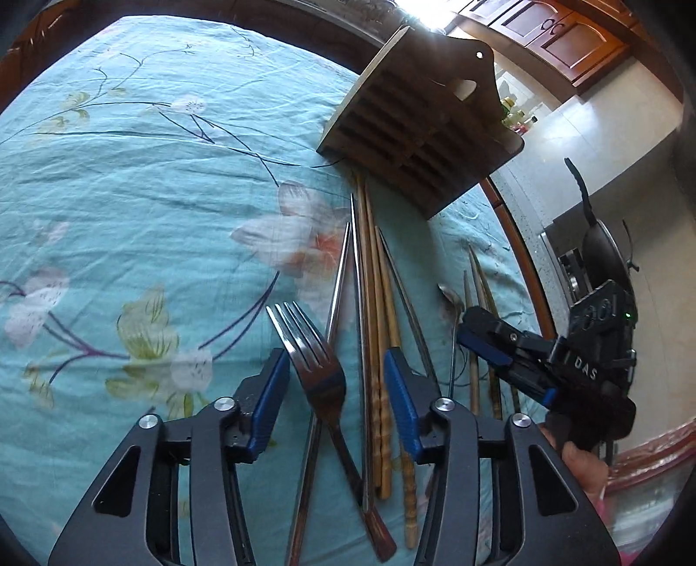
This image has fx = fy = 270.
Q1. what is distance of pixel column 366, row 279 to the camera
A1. 172 mm

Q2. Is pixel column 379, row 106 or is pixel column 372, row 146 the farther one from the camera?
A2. Pixel column 372, row 146

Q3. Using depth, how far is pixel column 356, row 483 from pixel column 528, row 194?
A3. 945 mm

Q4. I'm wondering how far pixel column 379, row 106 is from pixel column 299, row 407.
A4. 211 mm

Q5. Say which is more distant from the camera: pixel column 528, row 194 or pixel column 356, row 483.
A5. Pixel column 528, row 194

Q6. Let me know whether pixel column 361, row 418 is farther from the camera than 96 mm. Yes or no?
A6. Yes

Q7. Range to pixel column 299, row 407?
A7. 117 mm

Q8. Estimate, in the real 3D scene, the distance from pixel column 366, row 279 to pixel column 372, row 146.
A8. 121 mm

